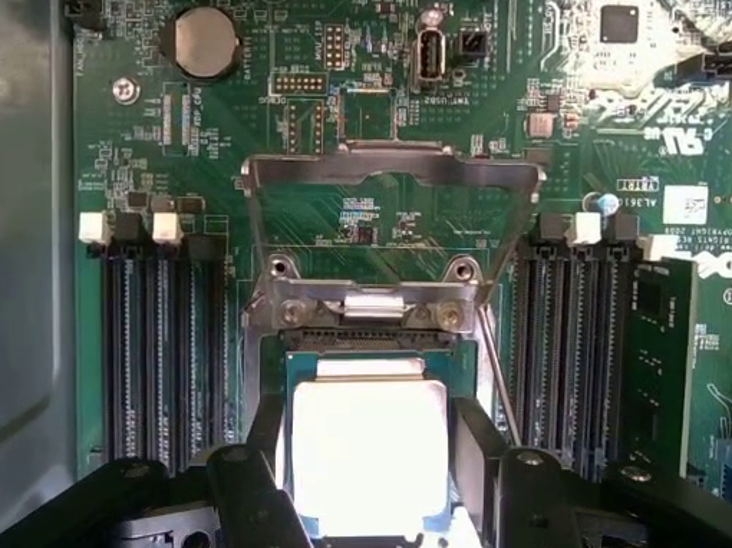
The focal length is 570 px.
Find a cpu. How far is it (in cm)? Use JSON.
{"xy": [371, 459], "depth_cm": 13.7}
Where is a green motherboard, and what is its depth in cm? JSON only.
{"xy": [227, 131], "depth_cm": 17.0}
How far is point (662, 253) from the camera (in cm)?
15.1
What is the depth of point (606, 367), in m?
0.168
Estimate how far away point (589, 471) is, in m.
0.171
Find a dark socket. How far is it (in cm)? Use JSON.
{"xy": [371, 342], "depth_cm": 16.5}
